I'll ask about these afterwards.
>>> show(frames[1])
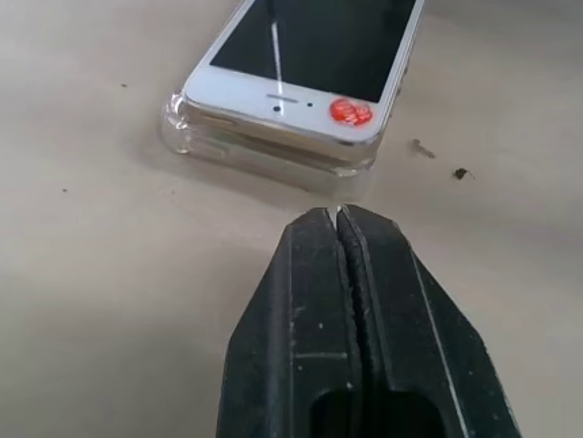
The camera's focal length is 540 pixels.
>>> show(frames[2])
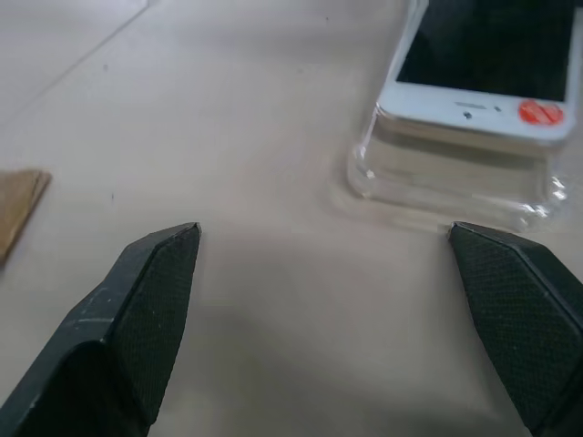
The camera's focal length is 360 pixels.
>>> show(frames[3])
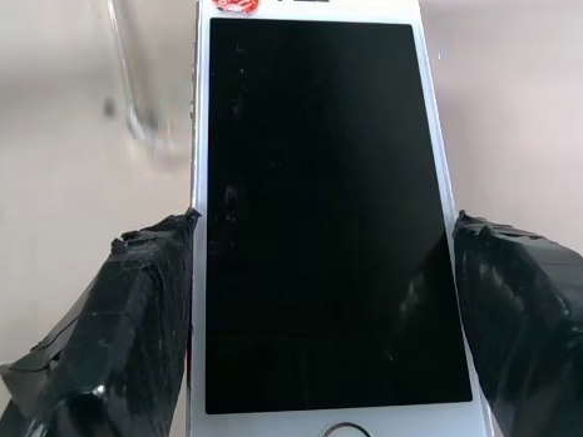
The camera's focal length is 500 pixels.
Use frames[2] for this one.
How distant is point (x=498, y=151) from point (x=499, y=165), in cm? 0.4 centimeters.
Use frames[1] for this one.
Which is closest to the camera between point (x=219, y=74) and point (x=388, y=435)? Point (x=388, y=435).
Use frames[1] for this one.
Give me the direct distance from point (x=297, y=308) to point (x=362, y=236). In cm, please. 1.8 centimeters.
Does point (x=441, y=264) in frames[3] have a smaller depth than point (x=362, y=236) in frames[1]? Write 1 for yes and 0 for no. 0
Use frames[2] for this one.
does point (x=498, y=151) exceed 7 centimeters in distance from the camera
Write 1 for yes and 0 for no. 1
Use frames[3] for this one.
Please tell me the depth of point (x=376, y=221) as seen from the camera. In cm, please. 10.3 centimeters.
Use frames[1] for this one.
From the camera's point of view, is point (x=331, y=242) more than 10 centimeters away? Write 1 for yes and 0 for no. 0
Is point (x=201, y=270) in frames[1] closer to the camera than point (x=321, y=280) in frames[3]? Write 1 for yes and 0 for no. 0
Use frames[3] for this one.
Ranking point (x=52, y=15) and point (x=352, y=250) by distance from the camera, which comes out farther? Point (x=52, y=15).
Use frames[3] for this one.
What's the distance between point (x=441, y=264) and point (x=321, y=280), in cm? 2.4 centimeters.
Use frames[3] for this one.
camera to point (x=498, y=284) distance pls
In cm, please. 8.2 centimeters.
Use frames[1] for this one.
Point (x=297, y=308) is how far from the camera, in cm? 6.6 centimeters.
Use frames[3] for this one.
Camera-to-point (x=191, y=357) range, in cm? 9.1 centimeters.
